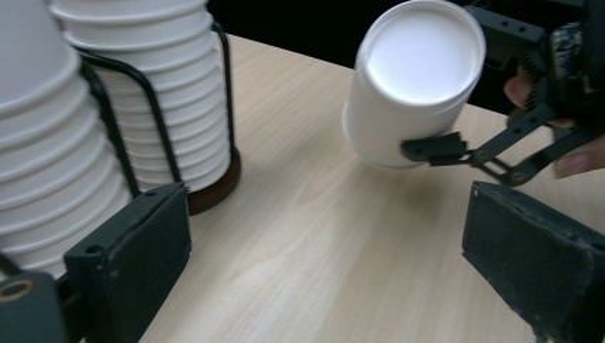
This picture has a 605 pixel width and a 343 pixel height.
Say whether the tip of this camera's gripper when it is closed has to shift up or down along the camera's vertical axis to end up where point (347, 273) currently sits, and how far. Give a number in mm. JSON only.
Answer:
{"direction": "down", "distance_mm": 67}

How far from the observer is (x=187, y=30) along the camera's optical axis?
0.181 meters

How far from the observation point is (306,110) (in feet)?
1.243

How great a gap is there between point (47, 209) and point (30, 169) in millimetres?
23

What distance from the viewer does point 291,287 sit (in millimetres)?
216

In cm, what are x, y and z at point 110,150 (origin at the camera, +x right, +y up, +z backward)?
(-10.9, 1.2, -17.5)

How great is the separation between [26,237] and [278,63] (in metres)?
0.390

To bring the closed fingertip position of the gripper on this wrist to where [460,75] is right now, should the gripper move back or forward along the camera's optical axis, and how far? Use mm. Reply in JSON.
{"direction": "forward", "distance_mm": 64}

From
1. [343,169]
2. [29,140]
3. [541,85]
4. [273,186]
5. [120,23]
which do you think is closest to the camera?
[29,140]

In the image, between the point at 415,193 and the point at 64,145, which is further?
the point at 415,193

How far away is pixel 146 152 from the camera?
0.710 feet

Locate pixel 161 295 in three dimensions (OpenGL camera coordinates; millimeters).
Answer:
(-35, -30, -76)

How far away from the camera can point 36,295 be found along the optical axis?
0.175 ft

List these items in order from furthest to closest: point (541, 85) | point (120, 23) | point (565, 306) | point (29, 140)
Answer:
point (541, 85) > point (120, 23) > point (29, 140) > point (565, 306)

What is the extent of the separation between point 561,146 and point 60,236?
0.900ft

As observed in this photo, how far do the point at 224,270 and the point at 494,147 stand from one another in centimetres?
19.5

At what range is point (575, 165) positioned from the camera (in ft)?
0.590

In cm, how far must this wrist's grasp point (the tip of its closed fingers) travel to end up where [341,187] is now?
17.8

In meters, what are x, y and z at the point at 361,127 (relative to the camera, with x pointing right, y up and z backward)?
(0.042, 0.031, -0.223)

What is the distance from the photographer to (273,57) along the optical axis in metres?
0.482

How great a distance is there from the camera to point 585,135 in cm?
17.3

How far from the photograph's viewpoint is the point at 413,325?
7.98 inches

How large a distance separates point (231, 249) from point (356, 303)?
9.8 cm

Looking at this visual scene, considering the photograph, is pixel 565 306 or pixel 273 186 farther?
pixel 273 186

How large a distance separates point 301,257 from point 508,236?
17.4cm

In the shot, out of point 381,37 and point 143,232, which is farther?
point 381,37

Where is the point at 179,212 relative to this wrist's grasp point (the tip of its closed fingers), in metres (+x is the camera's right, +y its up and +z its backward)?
(-0.043, -0.004, 0.029)
